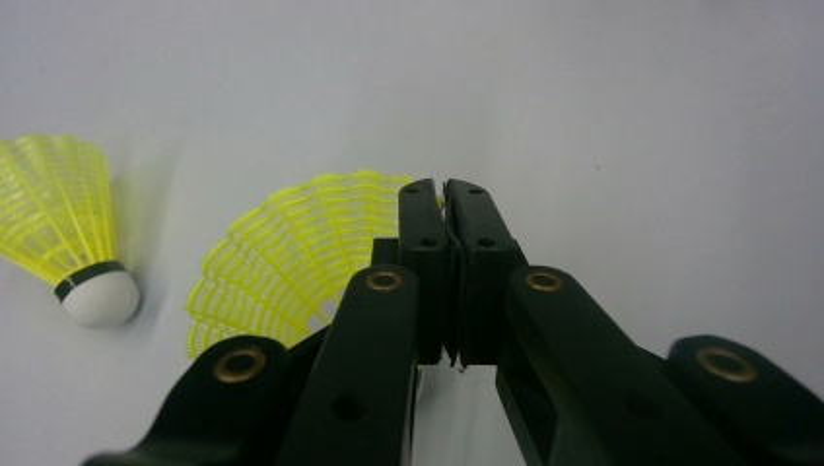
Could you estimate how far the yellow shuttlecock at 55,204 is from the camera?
The depth is 171 mm.
